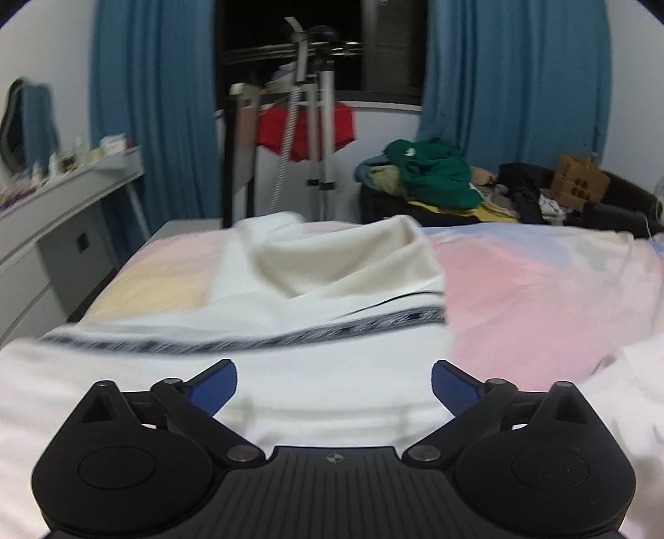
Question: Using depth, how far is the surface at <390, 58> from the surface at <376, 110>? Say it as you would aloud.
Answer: three hundred sixty-one millimetres

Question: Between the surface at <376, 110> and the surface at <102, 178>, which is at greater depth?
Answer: the surface at <376, 110>

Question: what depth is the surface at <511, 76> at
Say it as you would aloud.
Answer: one thousand one hundred eighty-two millimetres

